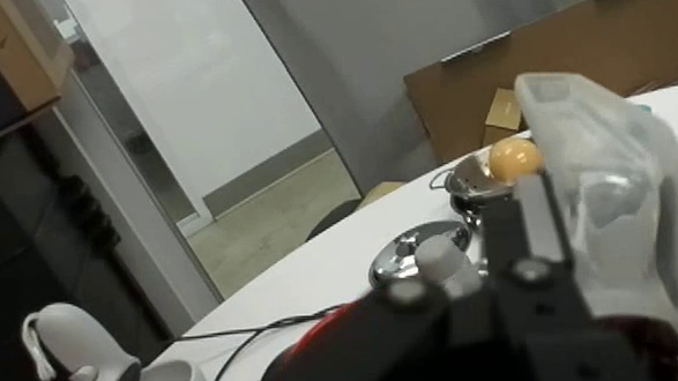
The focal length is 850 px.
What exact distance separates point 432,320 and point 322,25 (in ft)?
3.369

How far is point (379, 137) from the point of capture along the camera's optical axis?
3.821ft

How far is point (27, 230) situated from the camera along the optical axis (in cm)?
88.6

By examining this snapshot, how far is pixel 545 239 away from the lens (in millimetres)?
140

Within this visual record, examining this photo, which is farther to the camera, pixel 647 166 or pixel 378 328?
pixel 647 166

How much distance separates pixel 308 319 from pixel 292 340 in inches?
0.98

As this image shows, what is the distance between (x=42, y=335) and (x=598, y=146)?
22.87 inches

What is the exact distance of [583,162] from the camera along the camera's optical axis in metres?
0.171

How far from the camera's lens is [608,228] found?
0.164 m

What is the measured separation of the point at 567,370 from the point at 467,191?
630 mm

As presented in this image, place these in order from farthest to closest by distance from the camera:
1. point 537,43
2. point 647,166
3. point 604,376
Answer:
point 537,43
point 647,166
point 604,376

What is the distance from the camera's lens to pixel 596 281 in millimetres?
163

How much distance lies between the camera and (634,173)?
0.166 meters

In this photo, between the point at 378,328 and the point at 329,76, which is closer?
the point at 378,328

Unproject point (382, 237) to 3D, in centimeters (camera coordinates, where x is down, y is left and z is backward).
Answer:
(4.4, -4.3, -81.5)

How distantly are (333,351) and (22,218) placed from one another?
2.747 ft

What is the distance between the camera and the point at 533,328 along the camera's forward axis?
4.44 inches

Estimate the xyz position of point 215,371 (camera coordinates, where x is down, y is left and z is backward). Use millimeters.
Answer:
(152, 102, -748)

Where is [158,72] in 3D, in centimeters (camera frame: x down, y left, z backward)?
(-33.2, 49.3, -242.7)

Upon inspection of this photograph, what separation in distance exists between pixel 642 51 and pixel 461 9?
255mm

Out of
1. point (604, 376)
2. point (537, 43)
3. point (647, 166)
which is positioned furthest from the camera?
point (537, 43)

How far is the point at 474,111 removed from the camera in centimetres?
117.1
